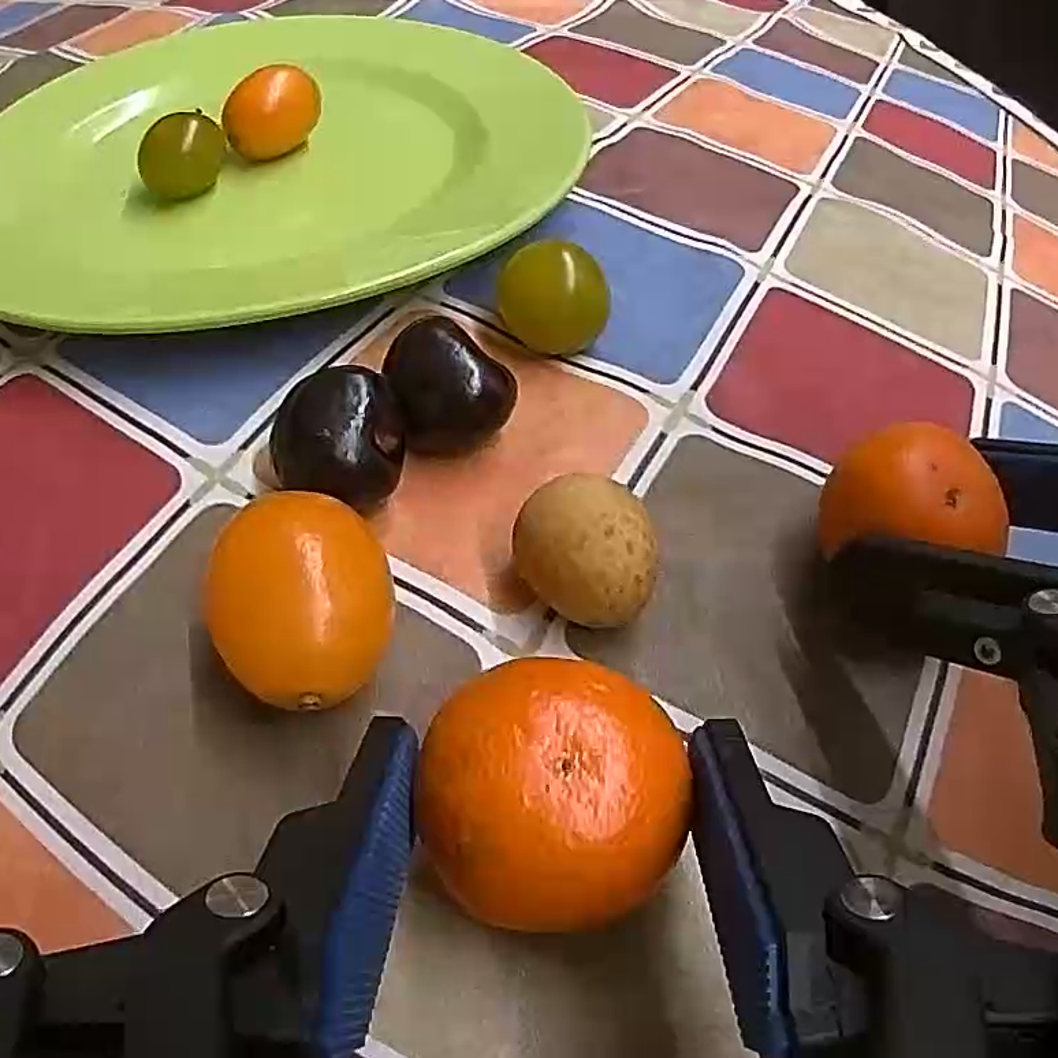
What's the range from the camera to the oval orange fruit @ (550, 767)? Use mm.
101 mm

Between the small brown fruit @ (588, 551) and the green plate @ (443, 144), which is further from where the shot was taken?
The green plate

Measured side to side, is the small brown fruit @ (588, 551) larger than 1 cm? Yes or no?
Yes

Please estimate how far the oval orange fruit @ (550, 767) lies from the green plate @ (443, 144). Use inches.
8.9 in

